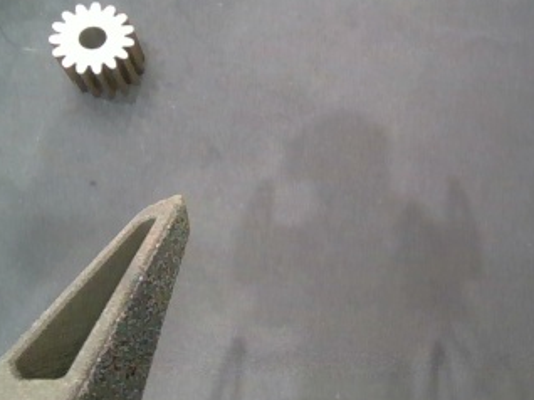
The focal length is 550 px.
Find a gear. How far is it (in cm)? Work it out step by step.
Pixel: (96, 42)
Edges: (62, 68), (133, 33)
Span in pixels = √((133 - 62)² + (68 - 33)²) = 79 px
Real span ≈ 4.0 cm
Distance = focal length × real span / span in pixels = 550 × 4.0 / 79 = 27.8 cm
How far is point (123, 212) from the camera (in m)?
0.28
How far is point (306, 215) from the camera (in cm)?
29.4
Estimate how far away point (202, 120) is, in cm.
30.2
